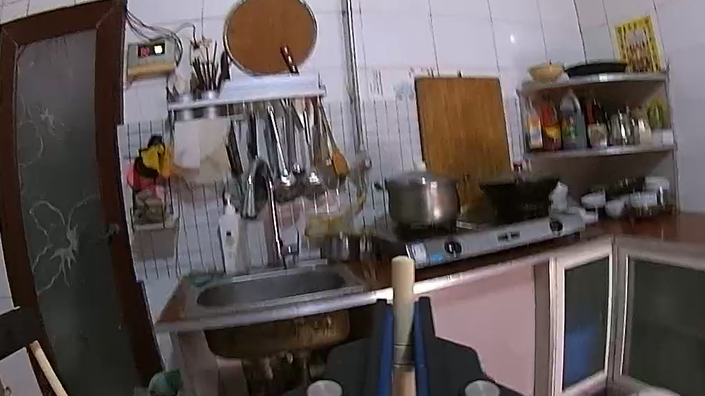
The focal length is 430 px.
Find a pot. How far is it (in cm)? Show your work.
Position in the image: (423, 198)
Endpoints: (387, 199), (458, 199)
Size in pixels = 458 − 387 = 71 px
Actual size ≈ 23.6 cm
Distance from the camera = focal length × actual size ÷ size in pixels = 430 × 23.6 ÷ 71 = 142.9 cm
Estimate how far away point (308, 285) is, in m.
1.231
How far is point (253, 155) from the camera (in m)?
1.472
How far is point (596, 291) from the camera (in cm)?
143.5
